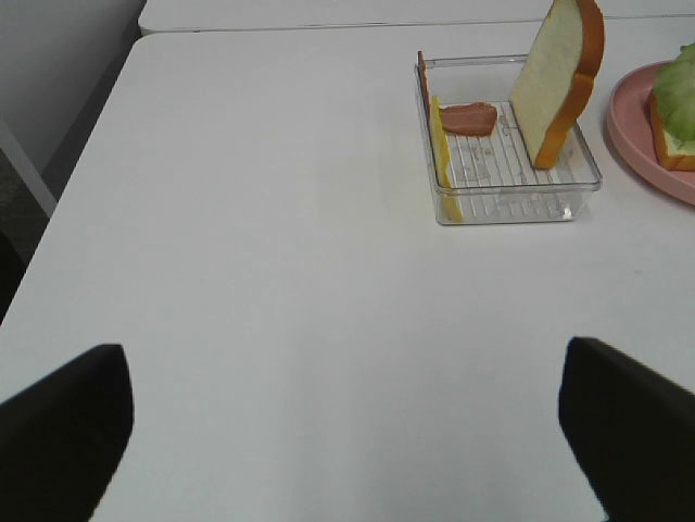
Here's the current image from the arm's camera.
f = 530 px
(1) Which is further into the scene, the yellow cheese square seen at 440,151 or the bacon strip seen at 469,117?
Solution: the bacon strip
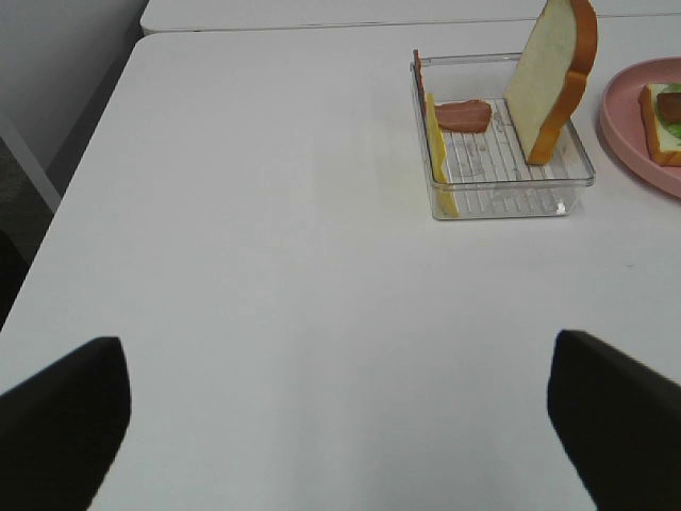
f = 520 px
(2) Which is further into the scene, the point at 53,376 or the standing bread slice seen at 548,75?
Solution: the standing bread slice seen at 548,75
